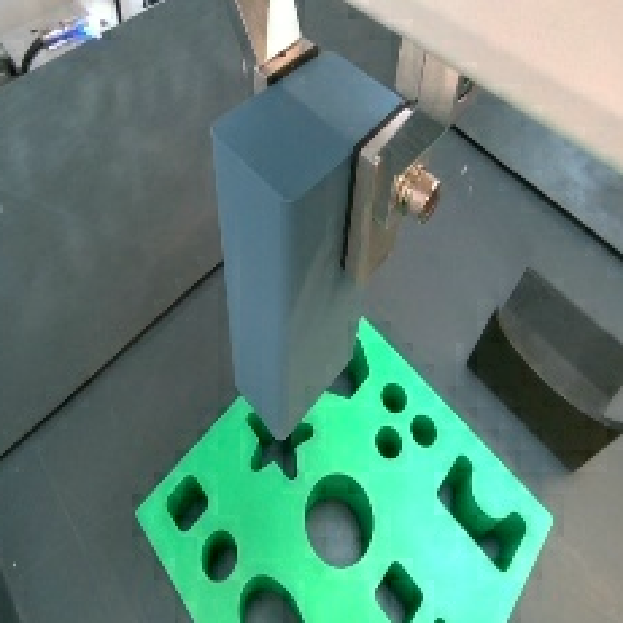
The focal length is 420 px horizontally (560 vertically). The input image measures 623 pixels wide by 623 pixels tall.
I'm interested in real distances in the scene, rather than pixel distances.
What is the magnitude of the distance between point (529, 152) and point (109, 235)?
554 mm

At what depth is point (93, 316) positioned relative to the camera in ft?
1.342

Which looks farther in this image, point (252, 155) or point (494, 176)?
point (494, 176)

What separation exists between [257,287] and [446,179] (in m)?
0.493

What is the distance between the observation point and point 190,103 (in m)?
0.522

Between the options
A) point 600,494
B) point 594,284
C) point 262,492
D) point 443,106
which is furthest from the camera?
point 594,284

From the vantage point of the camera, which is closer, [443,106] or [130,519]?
[443,106]

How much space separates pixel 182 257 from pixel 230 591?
0.264 meters

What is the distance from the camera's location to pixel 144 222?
1.432 ft

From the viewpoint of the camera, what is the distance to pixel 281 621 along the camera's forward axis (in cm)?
33.5

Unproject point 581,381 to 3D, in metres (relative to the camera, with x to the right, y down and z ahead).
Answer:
(0.250, 0.049, 0.398)

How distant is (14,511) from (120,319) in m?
0.155

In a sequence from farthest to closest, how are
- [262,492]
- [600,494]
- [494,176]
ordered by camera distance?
[494,176], [600,494], [262,492]

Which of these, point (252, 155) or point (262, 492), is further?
point (262, 492)

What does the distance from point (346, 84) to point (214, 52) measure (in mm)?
514

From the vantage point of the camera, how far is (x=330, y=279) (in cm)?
14.1

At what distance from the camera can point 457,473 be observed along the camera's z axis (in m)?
0.365

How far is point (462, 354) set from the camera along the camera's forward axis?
0.452 metres

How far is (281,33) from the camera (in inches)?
5.14

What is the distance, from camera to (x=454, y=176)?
1.875ft

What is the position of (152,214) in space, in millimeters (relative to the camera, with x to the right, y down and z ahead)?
(-169, -78, 442)

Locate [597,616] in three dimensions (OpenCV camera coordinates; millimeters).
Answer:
(231, 185, 350)

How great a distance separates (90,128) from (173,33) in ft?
0.567
